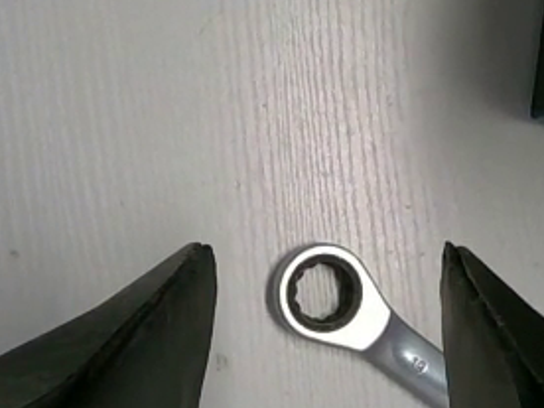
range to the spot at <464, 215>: 12 inches
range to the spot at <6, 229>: 11 inches
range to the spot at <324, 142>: 12 inches
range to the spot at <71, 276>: 11 inches
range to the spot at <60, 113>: 11 inches
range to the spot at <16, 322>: 11 inches
